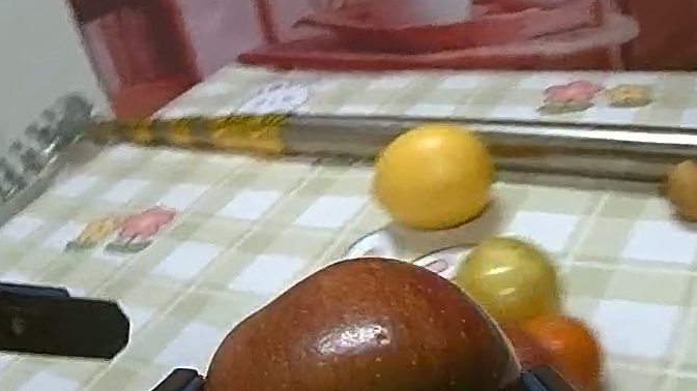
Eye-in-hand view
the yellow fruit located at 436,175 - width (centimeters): 6
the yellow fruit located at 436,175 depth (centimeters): 38
